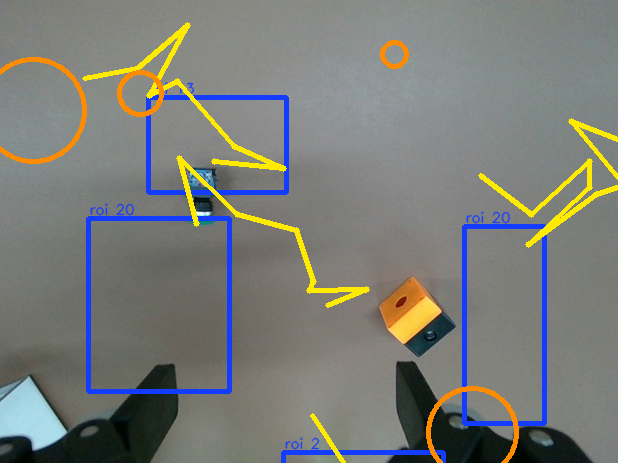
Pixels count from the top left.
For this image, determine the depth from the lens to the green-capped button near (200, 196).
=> 51.3 centimetres
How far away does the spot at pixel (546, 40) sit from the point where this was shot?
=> 48.3 centimetres
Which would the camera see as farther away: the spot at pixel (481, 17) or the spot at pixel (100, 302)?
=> the spot at pixel (100, 302)
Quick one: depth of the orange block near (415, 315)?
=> 50.7 centimetres
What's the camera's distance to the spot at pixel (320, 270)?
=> 56.9 centimetres
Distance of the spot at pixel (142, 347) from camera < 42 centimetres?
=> no
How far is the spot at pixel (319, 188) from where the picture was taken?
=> 53.6 centimetres
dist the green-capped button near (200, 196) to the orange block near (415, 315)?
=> 33.7 centimetres
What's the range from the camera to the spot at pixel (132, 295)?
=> 58.0 centimetres
